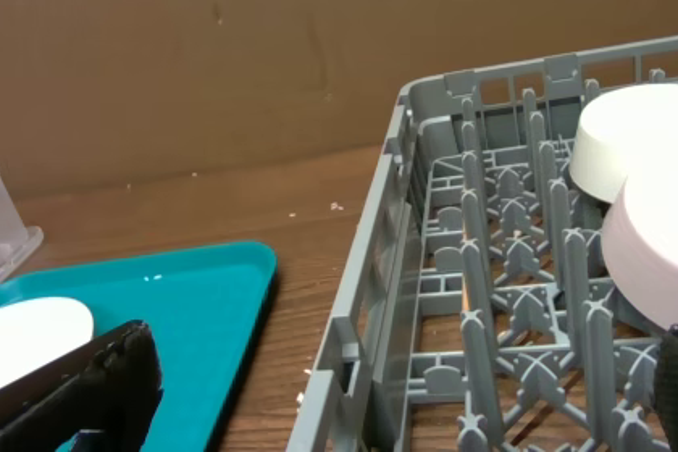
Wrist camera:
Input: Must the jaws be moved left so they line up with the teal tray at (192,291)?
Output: Yes.
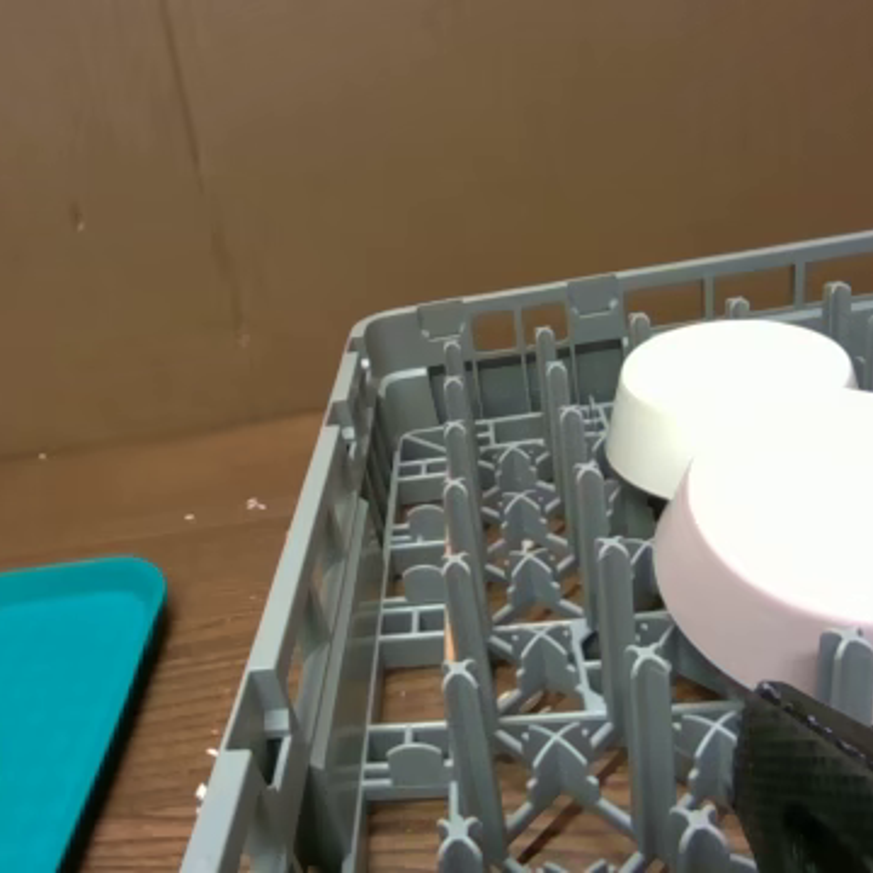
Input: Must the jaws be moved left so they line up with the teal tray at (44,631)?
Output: Yes.
